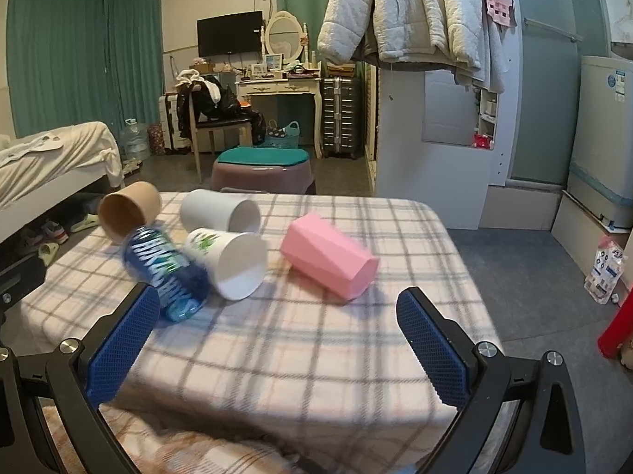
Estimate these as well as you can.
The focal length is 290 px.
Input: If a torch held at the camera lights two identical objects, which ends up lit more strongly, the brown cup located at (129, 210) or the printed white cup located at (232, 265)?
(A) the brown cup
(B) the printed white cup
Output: B
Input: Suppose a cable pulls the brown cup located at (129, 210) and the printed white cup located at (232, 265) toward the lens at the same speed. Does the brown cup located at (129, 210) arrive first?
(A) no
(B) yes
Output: A
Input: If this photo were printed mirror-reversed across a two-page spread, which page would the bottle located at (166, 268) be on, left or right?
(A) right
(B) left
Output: A
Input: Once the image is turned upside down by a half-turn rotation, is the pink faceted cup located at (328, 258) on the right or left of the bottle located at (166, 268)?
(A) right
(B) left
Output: B
